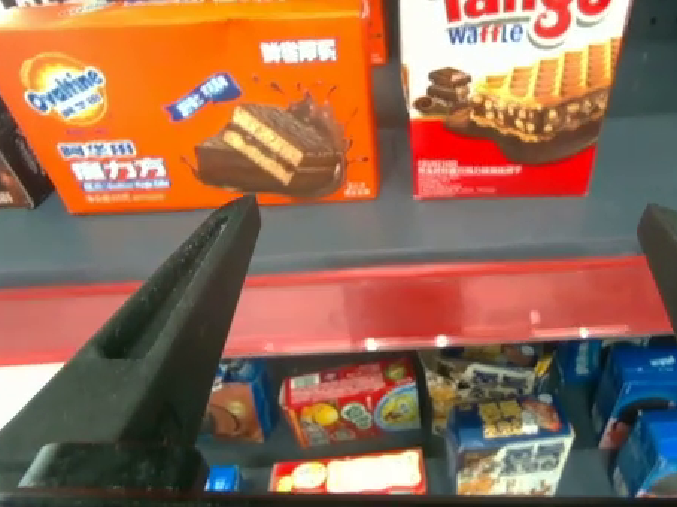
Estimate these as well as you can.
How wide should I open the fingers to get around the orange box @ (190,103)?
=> approx. 4.3in
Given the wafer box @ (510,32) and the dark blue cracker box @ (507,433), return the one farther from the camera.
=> the dark blue cracker box
